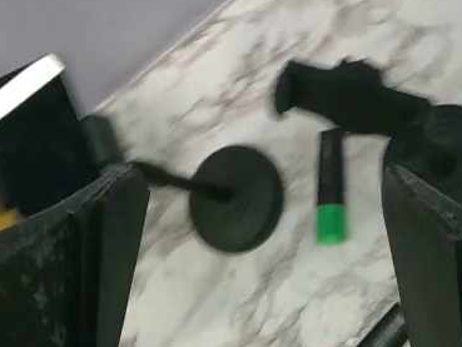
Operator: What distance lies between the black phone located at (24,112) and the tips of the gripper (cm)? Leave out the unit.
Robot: 22.6
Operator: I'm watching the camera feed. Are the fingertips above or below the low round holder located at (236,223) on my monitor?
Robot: above
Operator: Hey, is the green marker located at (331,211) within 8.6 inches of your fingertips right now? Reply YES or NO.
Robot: NO
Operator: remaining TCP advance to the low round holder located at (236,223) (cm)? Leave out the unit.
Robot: 15.0
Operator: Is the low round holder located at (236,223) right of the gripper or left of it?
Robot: left
